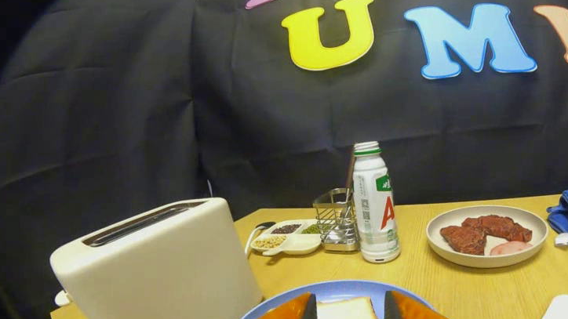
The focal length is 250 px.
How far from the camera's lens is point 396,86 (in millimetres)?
606

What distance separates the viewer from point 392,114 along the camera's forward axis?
618mm

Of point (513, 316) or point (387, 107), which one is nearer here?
point (513, 316)

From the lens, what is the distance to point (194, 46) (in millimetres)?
953

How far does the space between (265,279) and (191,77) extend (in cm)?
93.9

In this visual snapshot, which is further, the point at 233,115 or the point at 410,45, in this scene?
the point at 233,115

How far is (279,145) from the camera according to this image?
0.79 meters

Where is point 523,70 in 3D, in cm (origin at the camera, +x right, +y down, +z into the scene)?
(58.0, -30.5, 38.9)

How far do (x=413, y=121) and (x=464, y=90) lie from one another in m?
0.17

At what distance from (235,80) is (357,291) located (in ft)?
2.76

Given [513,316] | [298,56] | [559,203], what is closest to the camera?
[513,316]

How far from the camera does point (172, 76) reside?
2.955ft

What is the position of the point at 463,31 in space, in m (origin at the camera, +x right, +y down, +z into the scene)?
(0.442, -0.433, 0.474)

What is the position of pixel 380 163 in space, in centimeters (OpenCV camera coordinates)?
(13.3, 0.5, 33.5)

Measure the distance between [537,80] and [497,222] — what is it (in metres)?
0.49

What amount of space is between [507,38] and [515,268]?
2.176ft

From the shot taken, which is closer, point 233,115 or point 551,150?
point 551,150

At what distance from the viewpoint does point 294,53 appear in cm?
75.9

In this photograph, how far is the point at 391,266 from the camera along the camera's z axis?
0.31 m

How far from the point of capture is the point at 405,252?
34.0cm

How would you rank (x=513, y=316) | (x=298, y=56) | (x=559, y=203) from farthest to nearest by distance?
(x=298, y=56) > (x=559, y=203) > (x=513, y=316)

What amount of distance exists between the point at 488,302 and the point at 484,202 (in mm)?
405

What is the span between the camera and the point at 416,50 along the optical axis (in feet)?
1.86
